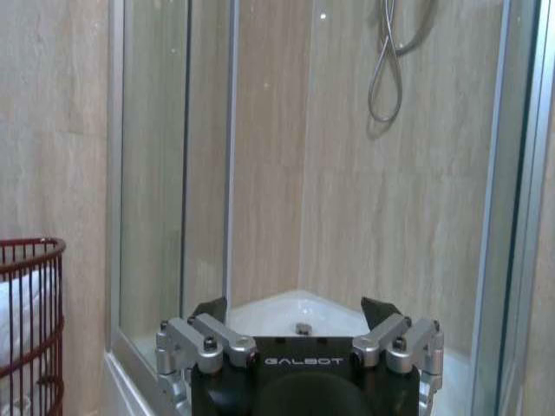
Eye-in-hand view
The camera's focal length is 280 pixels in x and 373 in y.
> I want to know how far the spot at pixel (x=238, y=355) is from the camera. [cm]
13.2
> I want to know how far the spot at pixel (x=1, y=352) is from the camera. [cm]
49.3
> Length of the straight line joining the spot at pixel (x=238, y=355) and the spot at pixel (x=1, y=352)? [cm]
60.8
